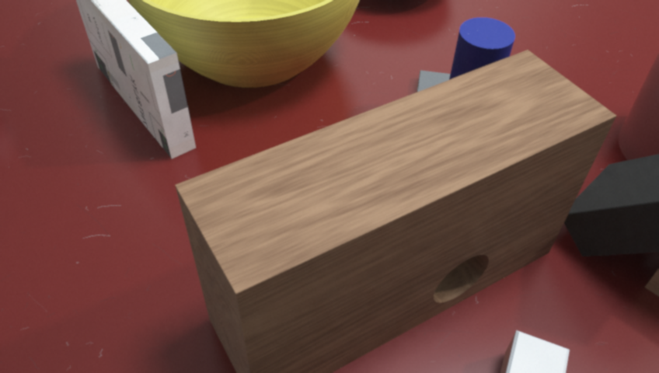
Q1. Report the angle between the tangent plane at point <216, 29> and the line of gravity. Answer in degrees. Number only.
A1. 3

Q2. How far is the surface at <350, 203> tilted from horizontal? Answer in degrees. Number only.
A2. 0

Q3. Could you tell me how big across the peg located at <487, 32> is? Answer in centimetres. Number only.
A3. 3.6

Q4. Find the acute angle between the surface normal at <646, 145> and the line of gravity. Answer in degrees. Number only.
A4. 89

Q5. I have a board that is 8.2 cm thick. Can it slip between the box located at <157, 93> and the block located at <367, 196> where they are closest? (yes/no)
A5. Yes

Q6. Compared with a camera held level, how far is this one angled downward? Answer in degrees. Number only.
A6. 48

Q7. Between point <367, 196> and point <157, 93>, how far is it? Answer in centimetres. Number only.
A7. 18.7

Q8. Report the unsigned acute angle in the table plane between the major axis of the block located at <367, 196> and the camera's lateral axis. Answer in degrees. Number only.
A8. 30

